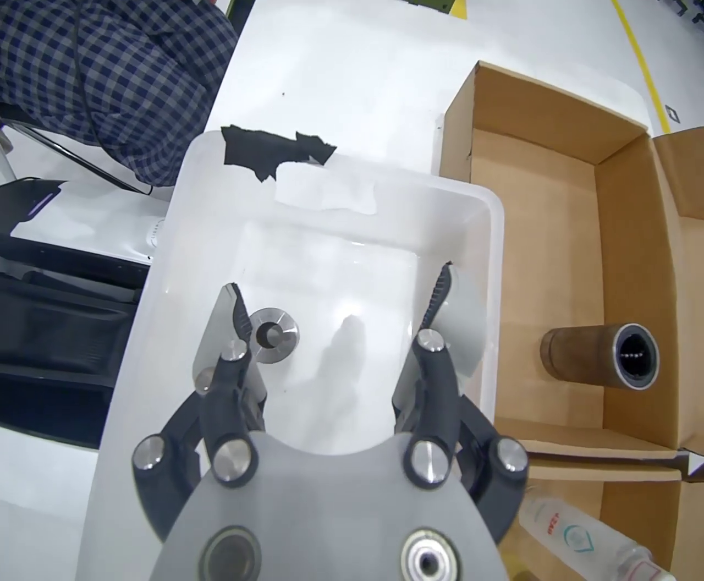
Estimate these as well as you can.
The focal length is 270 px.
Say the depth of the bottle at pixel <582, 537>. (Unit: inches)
Maybe 6.2 inches.
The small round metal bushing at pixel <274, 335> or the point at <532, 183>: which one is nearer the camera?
The small round metal bushing at pixel <274, 335> is closest.
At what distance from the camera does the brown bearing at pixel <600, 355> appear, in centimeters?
About 19.2 centimeters from the camera.
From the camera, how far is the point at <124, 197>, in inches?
That's 18.9 inches.
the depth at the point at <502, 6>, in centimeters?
35.6 centimeters or so.
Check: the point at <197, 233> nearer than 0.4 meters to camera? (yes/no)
yes
